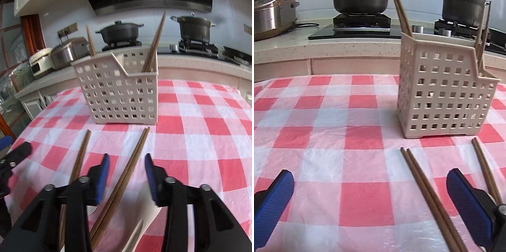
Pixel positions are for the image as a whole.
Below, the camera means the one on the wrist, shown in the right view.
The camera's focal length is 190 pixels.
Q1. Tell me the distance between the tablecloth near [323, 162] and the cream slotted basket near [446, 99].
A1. about 189 millimeters

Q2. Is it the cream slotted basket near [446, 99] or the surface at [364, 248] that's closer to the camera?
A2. the surface at [364, 248]

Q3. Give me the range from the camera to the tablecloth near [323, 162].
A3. about 234 millimeters

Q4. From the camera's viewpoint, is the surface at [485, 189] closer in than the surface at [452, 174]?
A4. no

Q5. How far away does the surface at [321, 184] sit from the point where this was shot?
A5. about 206 millimeters

